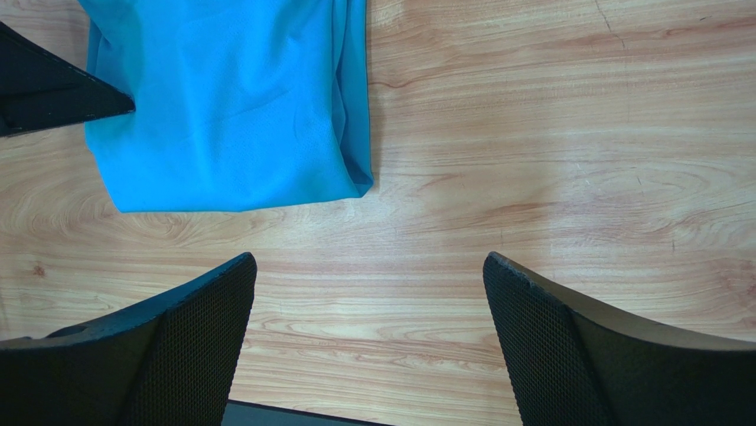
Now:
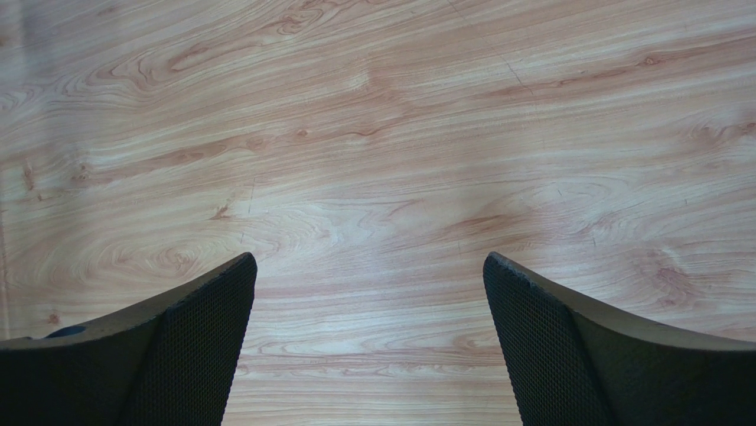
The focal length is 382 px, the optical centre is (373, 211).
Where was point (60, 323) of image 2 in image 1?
[46, 277]
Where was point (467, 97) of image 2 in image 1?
[533, 46]
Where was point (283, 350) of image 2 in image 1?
[289, 328]
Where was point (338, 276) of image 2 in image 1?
[354, 255]
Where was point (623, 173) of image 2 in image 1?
[731, 163]
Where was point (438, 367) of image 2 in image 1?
[463, 363]
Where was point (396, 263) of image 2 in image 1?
[423, 247]
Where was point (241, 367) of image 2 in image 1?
[243, 340]
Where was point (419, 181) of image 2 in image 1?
[459, 151]
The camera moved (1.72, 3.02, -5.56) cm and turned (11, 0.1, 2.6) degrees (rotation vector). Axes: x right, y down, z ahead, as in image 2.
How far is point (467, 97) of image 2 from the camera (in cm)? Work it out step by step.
Match in image 1: (533, 46)
Lens distortion: small
Without the rotation = (533, 46) rotated by (-11, -0.1, -2.6) degrees = (517, 121)
Disparity in x = 517 − 467 = 50 px
Pixels from centre = 517 − 373 = 144 px
Depth = (focal length × move right − pixels from centre × move ahead) ÷ disparity = (382 × 1.72 − 144 × (-5.56)) ÷ 50 = (657.04 − (-800.64)) ÷ 50 = 1457.68 ÷ 50 = 29.2 cm
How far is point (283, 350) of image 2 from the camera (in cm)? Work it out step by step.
Match in image 1: (289, 328)
Lens distortion: small
Without the rotation = (289, 328) rotated by (-11, -0.1, -2.6) degrees = (289, 419)
Disparity in y = 419 − 350 = 69 px
Pixels from centre = 419 − 211 = 208 px
Depth = (focal length × move down − pixels from centre × move ahead) ÷ disparity = (382 × 3.02 − 208 × (-5.56)) ÷ 69 = (1153.64 − (-1156.48)) ÷ 69 = 2310.12 ÷ 69 = 33.5 cm
